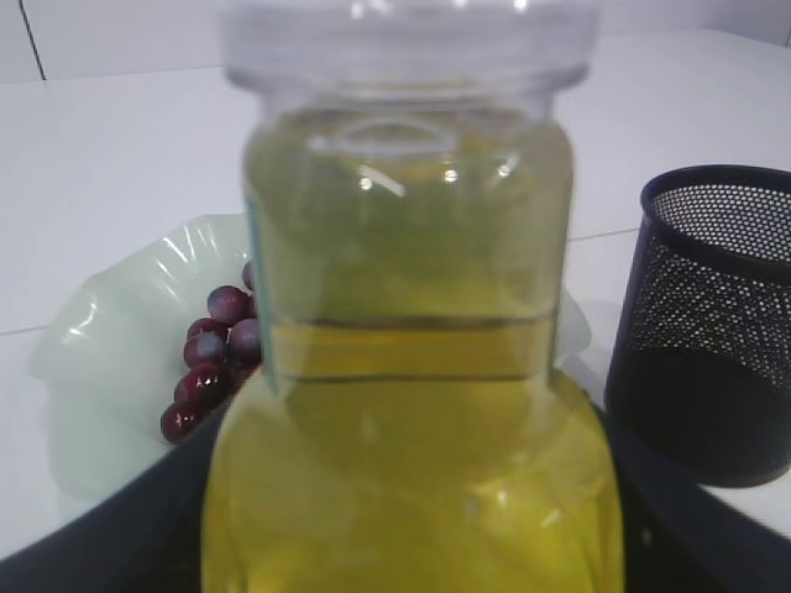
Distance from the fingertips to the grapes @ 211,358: seven inches.
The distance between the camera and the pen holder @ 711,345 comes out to eight inches.
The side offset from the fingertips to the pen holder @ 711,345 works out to four inches to the right.
